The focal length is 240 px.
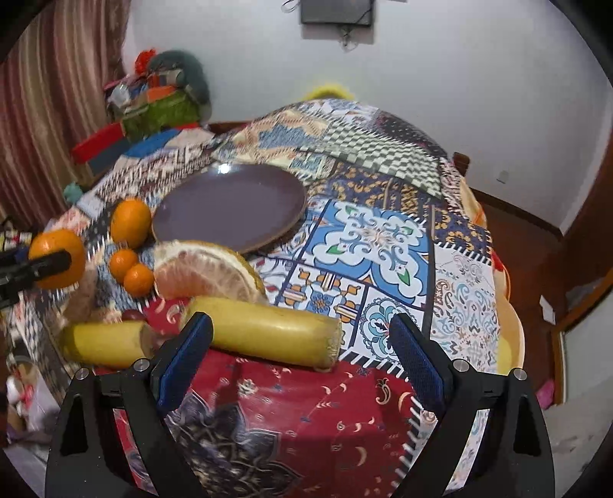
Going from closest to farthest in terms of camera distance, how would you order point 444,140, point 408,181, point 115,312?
point 115,312, point 408,181, point 444,140

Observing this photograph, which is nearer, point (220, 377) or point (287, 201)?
point (220, 377)

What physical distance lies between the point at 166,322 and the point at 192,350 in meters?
0.114

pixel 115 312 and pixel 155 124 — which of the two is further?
pixel 155 124

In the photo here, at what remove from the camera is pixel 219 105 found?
4.626 ft

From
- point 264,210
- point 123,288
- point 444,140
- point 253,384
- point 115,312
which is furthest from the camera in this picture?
point 444,140

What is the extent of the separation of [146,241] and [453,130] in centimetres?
157.7

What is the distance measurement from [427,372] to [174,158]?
47.7cm

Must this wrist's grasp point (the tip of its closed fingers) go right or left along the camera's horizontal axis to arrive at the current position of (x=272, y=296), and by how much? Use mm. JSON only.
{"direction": "left", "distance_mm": 23}

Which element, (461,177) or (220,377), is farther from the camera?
(461,177)

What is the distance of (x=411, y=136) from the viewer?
487 millimetres

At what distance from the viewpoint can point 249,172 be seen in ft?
1.098

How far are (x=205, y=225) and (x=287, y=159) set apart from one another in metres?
0.208

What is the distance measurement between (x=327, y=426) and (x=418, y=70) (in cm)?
150.7

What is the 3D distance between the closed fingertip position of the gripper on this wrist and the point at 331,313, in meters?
0.060

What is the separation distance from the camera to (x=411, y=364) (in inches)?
3.12

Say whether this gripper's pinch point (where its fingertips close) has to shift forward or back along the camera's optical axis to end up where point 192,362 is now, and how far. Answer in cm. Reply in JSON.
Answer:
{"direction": "back", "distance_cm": 4.8}

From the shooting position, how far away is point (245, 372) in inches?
5.78

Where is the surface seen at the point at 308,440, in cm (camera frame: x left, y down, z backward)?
(-0.6, 11.6, -11.4)

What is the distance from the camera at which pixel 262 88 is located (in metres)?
1.257

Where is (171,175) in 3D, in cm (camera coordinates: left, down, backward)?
(22.2, -13.7, -35.4)

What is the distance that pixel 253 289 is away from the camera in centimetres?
17.5

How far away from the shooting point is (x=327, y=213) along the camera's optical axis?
0.898 feet

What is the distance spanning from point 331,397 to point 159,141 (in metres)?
1.168

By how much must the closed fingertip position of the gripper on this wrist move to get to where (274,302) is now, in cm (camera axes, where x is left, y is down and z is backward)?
(2.2, 0.3, -6.2)

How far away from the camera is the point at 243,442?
0.109 m

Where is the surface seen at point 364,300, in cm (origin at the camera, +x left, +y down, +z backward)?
(-5.5, 3.9, -19.3)
